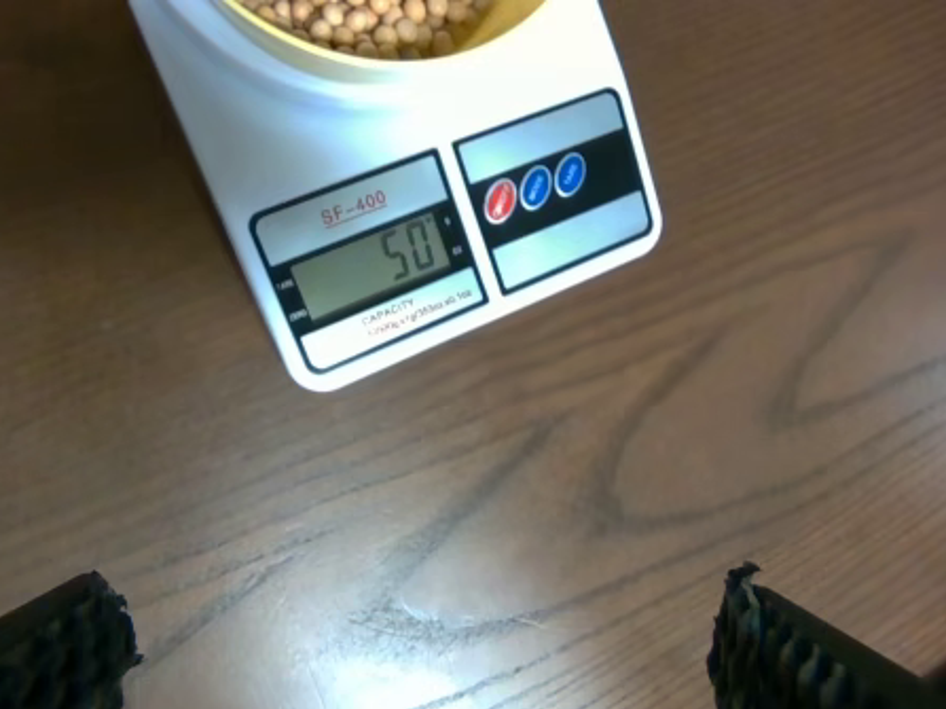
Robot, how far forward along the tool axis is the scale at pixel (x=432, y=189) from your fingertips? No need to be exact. Approx. 16 centimeters.
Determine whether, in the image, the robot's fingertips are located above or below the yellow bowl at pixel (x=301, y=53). In the image, the robot's fingertips are below the yellow bowl at pixel (x=301, y=53).
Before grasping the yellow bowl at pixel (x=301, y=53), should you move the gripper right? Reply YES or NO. NO.
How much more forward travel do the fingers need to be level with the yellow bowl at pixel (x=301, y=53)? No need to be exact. About 13 centimeters, forward only.
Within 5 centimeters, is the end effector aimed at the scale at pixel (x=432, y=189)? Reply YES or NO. YES.
